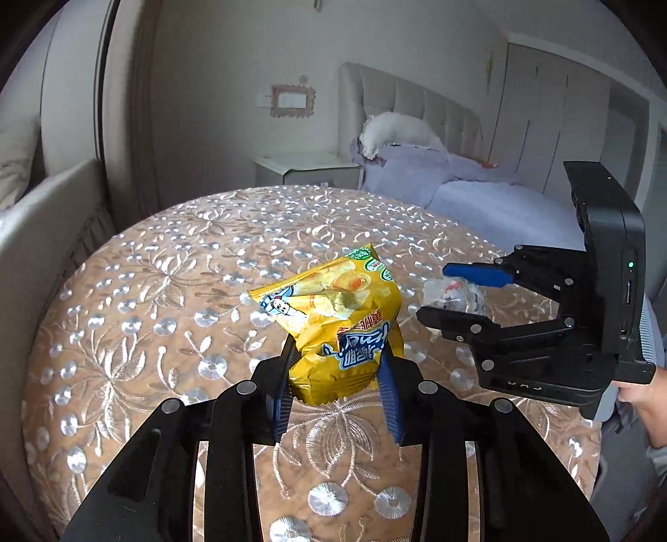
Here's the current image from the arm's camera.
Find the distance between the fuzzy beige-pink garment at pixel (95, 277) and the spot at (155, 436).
I can't tell, because I don't see any fuzzy beige-pink garment.

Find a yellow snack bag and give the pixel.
(334, 321)

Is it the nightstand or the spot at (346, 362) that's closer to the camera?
The spot at (346, 362).

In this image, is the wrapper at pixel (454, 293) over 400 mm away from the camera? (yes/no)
No.

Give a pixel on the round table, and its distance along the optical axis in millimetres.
(167, 271), 272 mm

